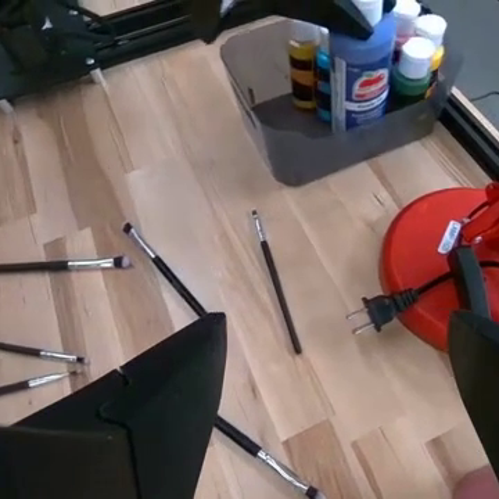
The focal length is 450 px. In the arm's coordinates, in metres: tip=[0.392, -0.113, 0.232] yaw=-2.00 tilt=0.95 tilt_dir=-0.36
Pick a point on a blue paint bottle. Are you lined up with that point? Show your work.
Blue paint bottle: pixel (359, 67)
Spot straight below the gripper: (349, 468)
Error right in the image ≈ 0.023 m
Error up in the image ≈ 0.274 m
Image right, in the arm's axes = (cos(yaw), sin(yaw)) = (cos(-2.00), sin(-2.00)) = (-0.416, -0.909)
Image up, in the arm's axes = (-sin(yaw), cos(yaw)) = (0.909, -0.416)
Move = error right · image right + error up · image up = 0.023 · (-0.416, -0.909) + 0.274 · (0.909, -0.416) = (0.239, -0.135) m
Goal = tip + move = (0.392, -0.113) + (0.239, -0.135) = (0.631, -0.248) m
Length of the move = √(0.239² + (-0.135)²) = 0.274 m
Lined up (within 0.02 m)? 0.274 ≥ 0.02, so no
